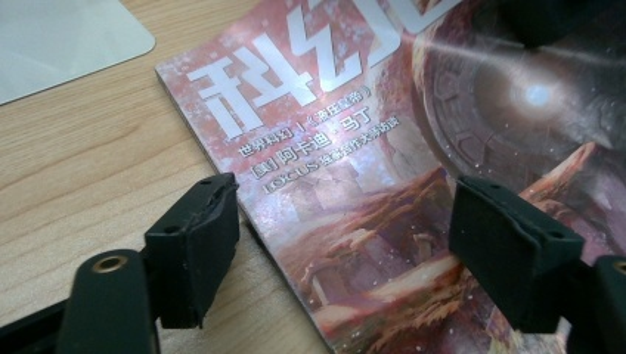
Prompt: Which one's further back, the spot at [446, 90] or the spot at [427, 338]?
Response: spot at [446, 90]

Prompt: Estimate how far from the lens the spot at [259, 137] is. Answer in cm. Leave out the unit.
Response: 11.9

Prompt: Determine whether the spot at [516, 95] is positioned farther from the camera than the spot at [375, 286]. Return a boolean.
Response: true

